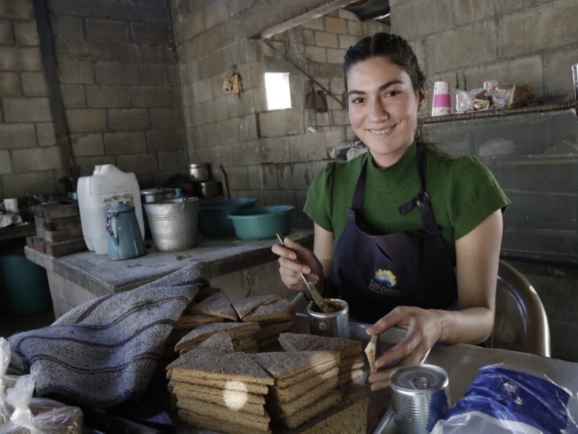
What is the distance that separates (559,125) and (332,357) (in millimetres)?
2283

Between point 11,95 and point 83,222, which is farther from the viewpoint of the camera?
point 11,95

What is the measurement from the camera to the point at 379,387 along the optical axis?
3.08ft

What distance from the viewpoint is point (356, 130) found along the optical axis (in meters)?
1.69

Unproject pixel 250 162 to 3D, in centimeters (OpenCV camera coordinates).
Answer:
(-45, -63, 538)

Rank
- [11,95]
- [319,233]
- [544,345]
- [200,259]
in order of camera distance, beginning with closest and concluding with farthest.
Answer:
[544,345] → [319,233] → [200,259] → [11,95]

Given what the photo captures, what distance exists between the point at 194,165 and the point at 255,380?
5416 mm

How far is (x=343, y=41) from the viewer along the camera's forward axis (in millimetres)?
6538

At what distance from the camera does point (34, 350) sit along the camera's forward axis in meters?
1.09

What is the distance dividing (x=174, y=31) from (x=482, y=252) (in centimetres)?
598

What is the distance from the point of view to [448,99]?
3079 mm

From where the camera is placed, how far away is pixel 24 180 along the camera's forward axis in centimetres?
541

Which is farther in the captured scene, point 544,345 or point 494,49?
point 494,49

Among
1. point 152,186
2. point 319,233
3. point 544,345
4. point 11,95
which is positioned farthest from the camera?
point 152,186

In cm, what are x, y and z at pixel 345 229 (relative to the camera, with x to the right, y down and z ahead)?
(21, 5, 175)

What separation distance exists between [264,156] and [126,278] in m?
2.99

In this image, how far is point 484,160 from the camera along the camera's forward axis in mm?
2921

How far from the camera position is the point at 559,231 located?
266cm

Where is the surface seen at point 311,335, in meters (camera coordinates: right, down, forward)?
(0.05, 0.28, 1.08)

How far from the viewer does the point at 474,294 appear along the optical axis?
1475 millimetres

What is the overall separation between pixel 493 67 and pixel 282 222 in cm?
174

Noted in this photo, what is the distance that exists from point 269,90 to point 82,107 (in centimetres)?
231
